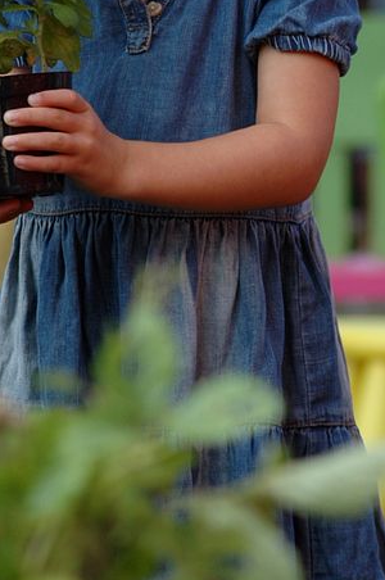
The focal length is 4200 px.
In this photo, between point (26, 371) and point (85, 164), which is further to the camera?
point (26, 371)

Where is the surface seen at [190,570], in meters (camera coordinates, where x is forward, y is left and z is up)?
(1.53, 0.00, -0.10)

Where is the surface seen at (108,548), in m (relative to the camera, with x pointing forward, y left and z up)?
(1.55, 0.03, -0.10)

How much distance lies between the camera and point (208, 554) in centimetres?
154

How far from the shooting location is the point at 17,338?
4.02 m

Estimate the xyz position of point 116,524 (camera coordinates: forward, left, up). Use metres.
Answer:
(1.55, 0.03, -0.09)

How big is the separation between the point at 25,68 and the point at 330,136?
412mm

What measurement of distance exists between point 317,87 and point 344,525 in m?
0.44

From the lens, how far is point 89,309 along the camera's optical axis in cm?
392

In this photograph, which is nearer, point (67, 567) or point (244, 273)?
point (67, 567)

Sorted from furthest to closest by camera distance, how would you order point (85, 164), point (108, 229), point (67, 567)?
1. point (108, 229)
2. point (85, 164)
3. point (67, 567)

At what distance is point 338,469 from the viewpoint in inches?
61.9

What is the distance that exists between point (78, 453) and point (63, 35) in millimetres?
1939

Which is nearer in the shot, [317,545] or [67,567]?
[67,567]

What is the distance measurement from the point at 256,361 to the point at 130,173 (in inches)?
18.1

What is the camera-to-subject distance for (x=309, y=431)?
3964 mm

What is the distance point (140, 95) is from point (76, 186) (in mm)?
105

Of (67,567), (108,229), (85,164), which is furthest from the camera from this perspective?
(108,229)

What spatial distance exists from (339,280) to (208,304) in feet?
14.3

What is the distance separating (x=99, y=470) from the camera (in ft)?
4.91

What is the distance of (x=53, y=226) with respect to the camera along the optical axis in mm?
3989

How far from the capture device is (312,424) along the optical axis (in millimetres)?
3964

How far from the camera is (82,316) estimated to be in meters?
3.91
